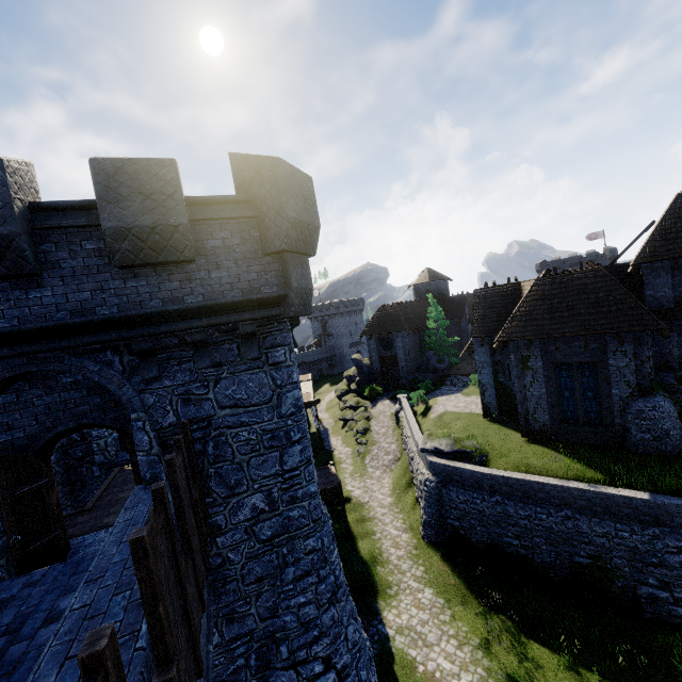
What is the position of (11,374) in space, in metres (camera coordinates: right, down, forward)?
(-5.92, 0.60, 6.12)

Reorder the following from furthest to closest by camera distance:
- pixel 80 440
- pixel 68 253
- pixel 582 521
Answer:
1. pixel 582 521
2. pixel 80 440
3. pixel 68 253

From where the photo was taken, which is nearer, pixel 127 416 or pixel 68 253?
pixel 68 253

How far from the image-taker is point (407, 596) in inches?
643

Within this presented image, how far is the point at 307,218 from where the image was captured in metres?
7.48

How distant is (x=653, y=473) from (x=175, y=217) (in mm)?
19738

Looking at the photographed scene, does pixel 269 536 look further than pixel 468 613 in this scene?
No

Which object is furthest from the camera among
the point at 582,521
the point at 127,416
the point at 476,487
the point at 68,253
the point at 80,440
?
the point at 476,487

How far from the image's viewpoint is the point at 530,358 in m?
18.9

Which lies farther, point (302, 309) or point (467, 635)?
point (467, 635)

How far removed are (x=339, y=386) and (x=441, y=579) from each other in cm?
3247

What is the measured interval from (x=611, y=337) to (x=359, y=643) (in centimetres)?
1677

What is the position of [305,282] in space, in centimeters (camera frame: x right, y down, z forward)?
(-81, -132, 775)

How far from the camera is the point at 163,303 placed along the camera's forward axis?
21.6 feet

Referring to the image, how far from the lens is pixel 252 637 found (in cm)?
766

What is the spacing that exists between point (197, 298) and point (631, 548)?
1774cm

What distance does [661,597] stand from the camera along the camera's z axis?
12523mm

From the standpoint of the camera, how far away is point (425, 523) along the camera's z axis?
19.1 meters

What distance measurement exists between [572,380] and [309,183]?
17.5 metres

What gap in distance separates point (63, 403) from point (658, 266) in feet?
80.7

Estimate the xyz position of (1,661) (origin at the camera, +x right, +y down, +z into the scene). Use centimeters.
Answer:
(-444, 419, 446)

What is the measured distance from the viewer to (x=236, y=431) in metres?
7.51

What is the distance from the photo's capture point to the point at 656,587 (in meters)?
12.7
